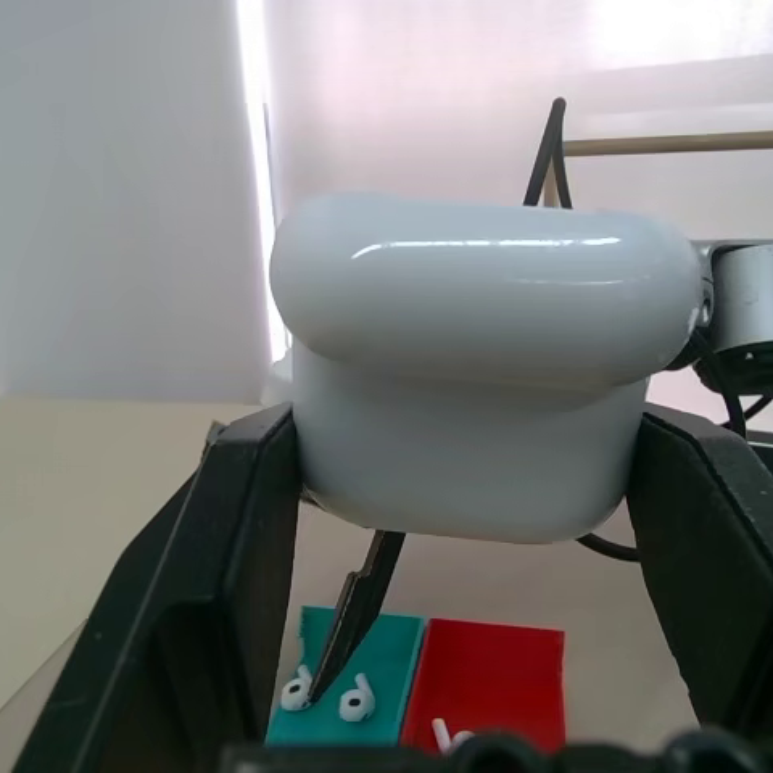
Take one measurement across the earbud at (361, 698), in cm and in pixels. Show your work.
Actual size ≈ 1.9 cm
Edge pixels: (346, 720), (370, 685)
Size in pixels = sqrt((370 - 346)^2 + (720 - 685)^2) = 42 px
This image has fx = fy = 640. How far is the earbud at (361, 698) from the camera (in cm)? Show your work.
Depth = focal length * actual size / size in pixels = 640 * 1.9 / 42 = 29.0 cm
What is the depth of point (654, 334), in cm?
7.2
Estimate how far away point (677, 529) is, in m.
0.080
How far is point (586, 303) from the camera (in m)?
0.071
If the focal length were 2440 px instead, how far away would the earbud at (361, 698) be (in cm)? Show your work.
Depth = focal length * actual size / size in pixels = 2440 * 1.9 / 42 = 110.4 cm
